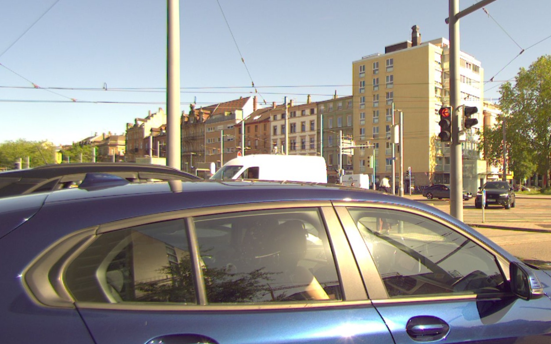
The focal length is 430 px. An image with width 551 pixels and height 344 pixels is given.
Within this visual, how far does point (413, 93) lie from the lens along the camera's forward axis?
67.1 metres

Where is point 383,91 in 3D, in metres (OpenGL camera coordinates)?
(18.49, 13.21, -71.80)

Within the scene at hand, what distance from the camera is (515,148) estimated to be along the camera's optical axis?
66.2 metres

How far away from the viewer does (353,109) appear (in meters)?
76.7

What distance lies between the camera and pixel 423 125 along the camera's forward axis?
65.7 meters

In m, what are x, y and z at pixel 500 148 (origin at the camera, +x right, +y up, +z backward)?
(36.04, 3.67, -65.08)

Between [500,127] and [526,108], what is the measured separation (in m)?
4.54

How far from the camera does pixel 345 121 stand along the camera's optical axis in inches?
3088

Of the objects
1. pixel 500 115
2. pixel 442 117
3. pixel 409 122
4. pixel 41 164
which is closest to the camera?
pixel 41 164

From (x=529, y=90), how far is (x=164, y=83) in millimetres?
67174

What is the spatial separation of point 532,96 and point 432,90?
1516 centimetres

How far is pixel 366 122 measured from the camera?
74.3m

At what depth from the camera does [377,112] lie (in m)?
72.5

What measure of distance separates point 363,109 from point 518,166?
28040 mm

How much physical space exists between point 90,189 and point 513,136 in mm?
69096

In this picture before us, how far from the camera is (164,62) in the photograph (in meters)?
8.92

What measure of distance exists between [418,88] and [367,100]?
10388 mm

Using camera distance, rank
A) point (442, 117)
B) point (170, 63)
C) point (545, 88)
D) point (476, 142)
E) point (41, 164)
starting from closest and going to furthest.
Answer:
point (41, 164)
point (170, 63)
point (442, 117)
point (545, 88)
point (476, 142)

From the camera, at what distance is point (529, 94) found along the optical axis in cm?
6130

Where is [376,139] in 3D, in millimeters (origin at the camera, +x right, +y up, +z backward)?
(17512, 5437, -72657)

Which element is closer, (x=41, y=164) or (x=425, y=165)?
(x=41, y=164)

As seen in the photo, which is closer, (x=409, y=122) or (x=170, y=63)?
(x=170, y=63)

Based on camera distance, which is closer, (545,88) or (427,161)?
(545,88)
